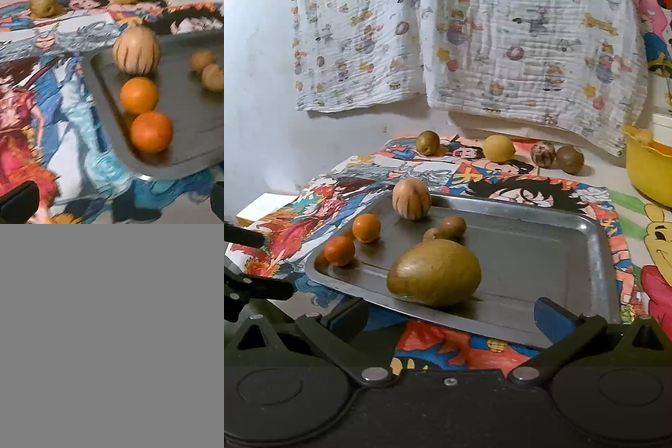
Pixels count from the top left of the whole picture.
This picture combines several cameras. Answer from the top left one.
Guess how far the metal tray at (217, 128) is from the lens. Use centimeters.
About 23.4 centimeters.
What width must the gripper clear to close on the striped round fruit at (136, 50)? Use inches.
2.1 inches, roughly.
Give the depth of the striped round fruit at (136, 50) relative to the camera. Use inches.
Estimated at 10.8 inches.
